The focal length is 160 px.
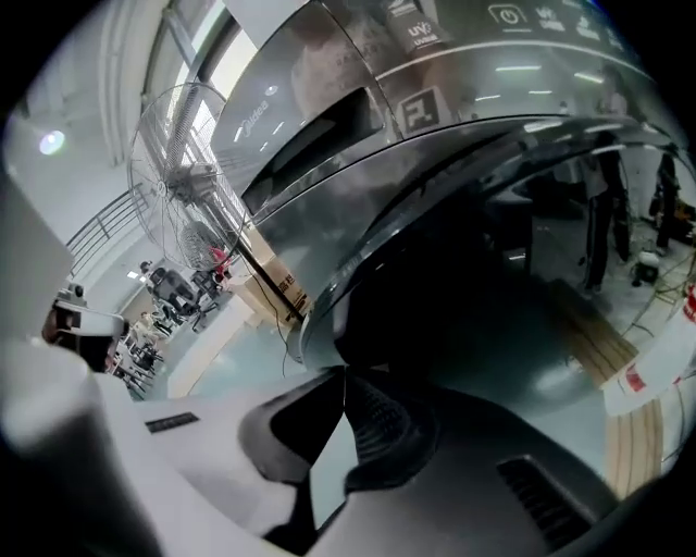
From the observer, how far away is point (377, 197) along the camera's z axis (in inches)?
4.10

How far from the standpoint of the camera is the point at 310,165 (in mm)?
107

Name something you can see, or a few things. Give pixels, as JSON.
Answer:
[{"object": "washing machine door", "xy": [468, 277]}]

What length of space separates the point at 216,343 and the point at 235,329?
33.0 centimetres

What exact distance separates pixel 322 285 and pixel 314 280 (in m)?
0.013

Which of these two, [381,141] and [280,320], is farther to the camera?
[280,320]

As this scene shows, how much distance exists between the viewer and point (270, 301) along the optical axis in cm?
100.0

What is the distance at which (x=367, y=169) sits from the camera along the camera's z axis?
0.093m

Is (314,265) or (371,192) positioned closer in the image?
(371,192)

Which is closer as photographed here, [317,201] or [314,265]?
[317,201]

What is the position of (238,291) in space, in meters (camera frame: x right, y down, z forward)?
(-0.810, 0.053, 1.085)

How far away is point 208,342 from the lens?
1642 millimetres

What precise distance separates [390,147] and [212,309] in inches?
135.20

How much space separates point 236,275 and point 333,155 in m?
1.361

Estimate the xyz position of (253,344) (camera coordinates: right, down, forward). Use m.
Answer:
(-0.779, 0.500, 1.207)

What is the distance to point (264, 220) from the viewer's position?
176 millimetres

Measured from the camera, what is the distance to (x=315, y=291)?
240 mm

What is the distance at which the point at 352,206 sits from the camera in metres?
0.118
